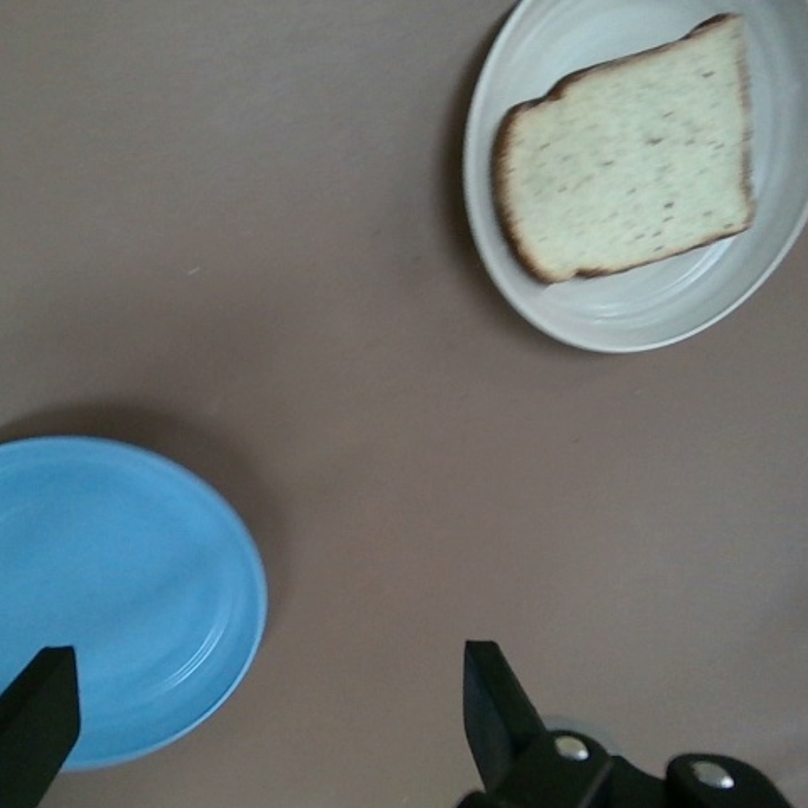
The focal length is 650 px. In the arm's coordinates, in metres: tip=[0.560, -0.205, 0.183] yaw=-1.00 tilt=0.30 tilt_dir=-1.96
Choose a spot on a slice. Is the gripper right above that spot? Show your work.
Slice: pixel (623, 169)
Where the gripper would land: (231, 413)
Error right in the image: about 0.203 m
Error up in the image: about 0.118 m
Image right, in the arm's axes = (cos(yaw), sin(yaw)) = (cos(-1.00), sin(-1.00)) = (0.540, -0.841)
Image up, in the arm's axes = (-sin(yaw), cos(yaw)) = (0.841, 0.540)
Move = error right * image right + error up * image up = 0.203 * (0.540, -0.841) + 0.118 * (0.841, 0.540) = (0.209, -0.107) m
Goal = tip + move = (0.560, -0.205) + (0.209, -0.107) = (0.769, -0.312) m
Distance to move = sqrt(0.209^2 + (-0.107)^2) = 0.235 m
Lined up (within 0.02 m)? 0.235 >= 0.02, so no
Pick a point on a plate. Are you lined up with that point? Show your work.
Plate: pixel (85, 542)
Where the gripper would land: (231, 413)
Error right in the image: about -0.080 m
Error up in the image: about -0.062 m
Image right, in the arm's axes = (cos(yaw), sin(yaw)) = (cos(-1.00), sin(-1.00)) = (0.540, -0.841)
Image up, in the arm's axes = (-sin(yaw), cos(yaw)) = (0.841, 0.540)
Move = error right * image right + error up * image up = -0.080 * (0.540, -0.841) + (-0.062) * (0.841, 0.540) = (-0.095, 0.034) m
Goal = tip + move = (0.560, -0.205) + (-0.095, 0.034) = (0.465, -0.171) m
Distance to move = sqrt((-0.095)^2 + 0.034^2) = 0.101 m
Lined up (within 0.02 m)? 0.101 >= 0.02, so no
